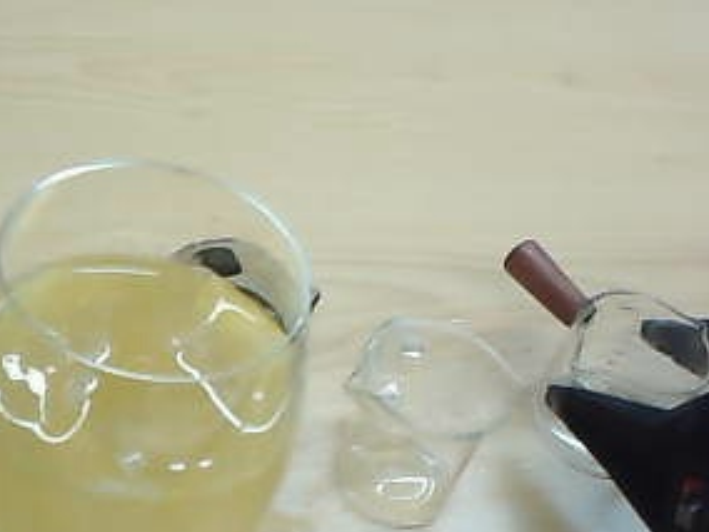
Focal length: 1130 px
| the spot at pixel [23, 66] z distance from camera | 60.6 centimetres |
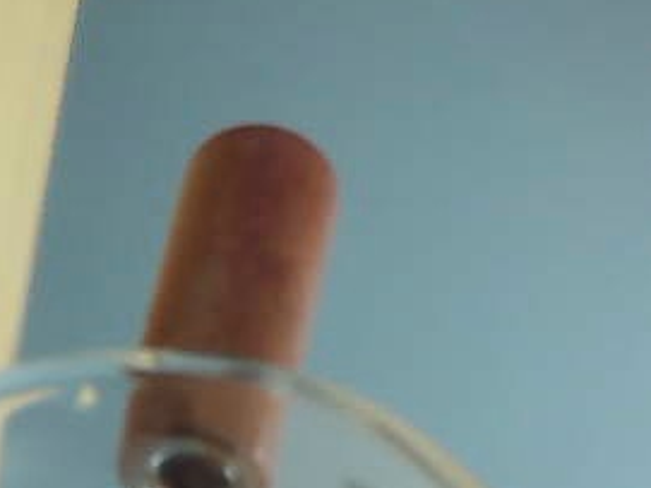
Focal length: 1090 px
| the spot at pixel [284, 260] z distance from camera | 11.0 centimetres |
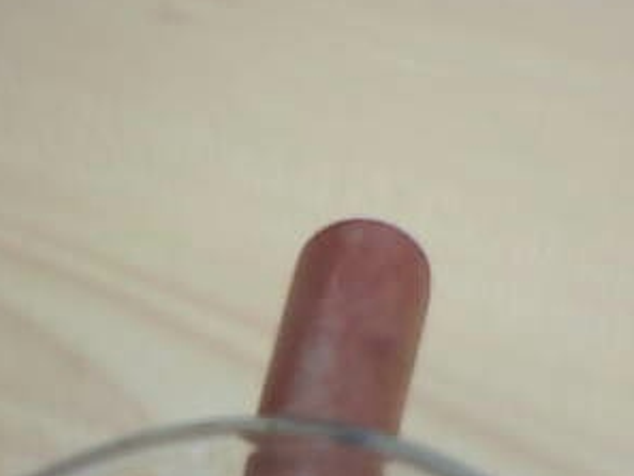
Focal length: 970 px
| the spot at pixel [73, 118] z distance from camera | 25.9 centimetres |
